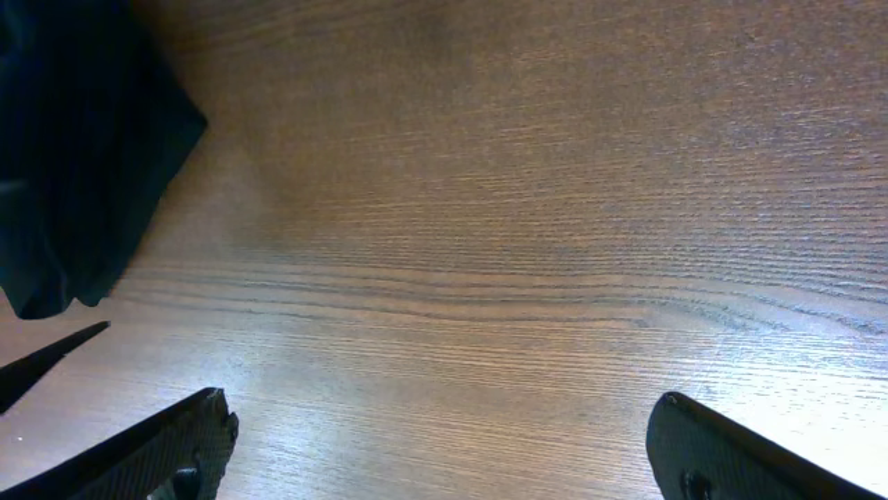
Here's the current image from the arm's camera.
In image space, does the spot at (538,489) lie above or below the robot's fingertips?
below
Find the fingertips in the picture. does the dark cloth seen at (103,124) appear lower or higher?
higher
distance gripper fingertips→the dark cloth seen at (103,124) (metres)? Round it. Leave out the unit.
0.32
